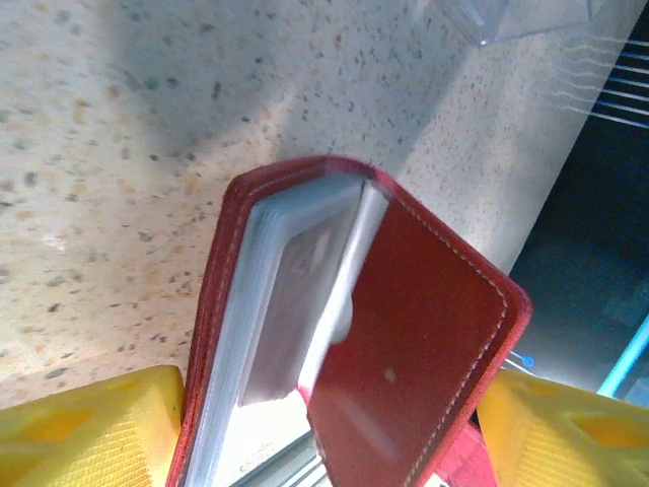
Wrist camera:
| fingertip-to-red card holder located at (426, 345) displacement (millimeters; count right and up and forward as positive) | +24, +5, +10 |
